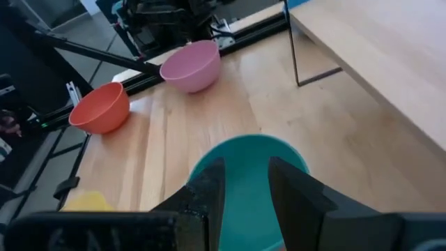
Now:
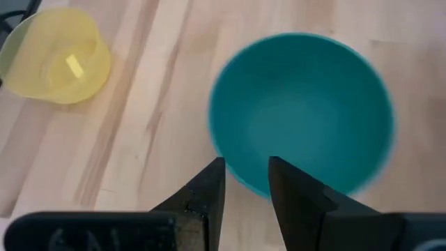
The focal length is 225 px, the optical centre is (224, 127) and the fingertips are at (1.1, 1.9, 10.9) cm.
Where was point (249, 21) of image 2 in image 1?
[205, 147]
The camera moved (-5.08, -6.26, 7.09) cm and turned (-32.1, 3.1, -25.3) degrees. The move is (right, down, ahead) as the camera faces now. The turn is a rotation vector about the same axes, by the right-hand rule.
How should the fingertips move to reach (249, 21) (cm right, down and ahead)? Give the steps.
Same point in image 1: (205, 147)
Lens distortion: small
With the camera's turn undone = (205, 147) rotated by (32.1, -3.1, 25.3) degrees = (213, 1)
Disparity in x = 213 − 249 = -36 px
Pixels from centre = 213 − 224 = -11 px
Depth = (focal length × move right − pixels from centre × move ahead) ÷ disparity = (225 × (-5.08) − (-11) × 7.09) ÷ (-36) = (-1143 − (-77.99)) ÷ (-36) = -1065.01 ÷ (-36) = 29.6 cm
Right of the camera = (x − centre x) × depth ÷ focal length = (249 − 224) × 29.6 ÷ 225 = 3.3 cm
Down from the camera = (y − centre y) × depth ÷ focal length = (21 − 127) × 29.6 ÷ 225 = -13.9 cm
Offset = (right, down, depth) − fingertips = (3.3, -13.9, 29.6) − (1.1, 1.9, 10.9) = (2.2, -15.8, 18.7) cm
Would closing now pinch that exact spot? no
